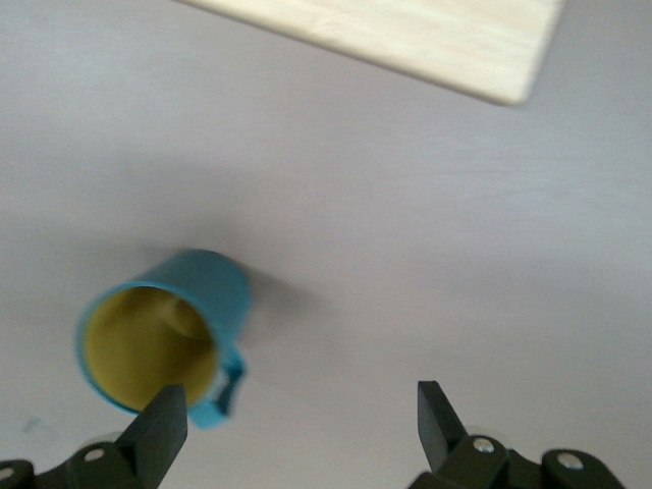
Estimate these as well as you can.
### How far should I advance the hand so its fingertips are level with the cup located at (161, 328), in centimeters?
Around 13.1 centimeters to go.

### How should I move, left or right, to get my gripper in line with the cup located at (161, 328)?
Left.

